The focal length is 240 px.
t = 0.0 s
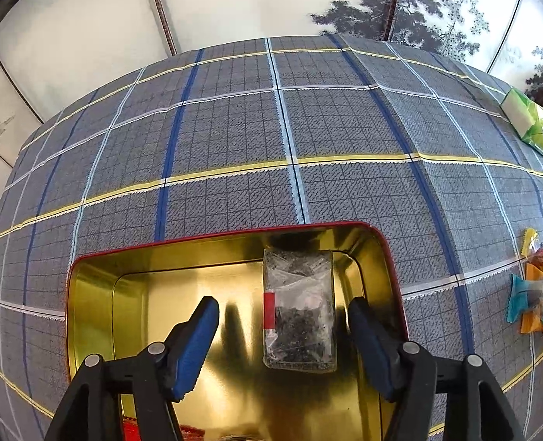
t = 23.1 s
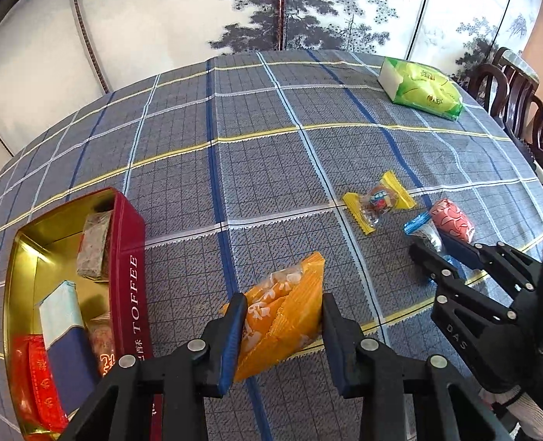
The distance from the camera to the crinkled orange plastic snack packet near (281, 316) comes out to 9.4 cm.
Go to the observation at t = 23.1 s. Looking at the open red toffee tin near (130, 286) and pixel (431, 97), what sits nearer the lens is the open red toffee tin near (130, 286).
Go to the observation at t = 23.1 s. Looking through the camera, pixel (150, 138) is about 26.5 cm away.
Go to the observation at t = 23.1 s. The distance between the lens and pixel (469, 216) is 20.1 cm.
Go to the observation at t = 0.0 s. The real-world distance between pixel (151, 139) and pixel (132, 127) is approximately 4.8 cm.
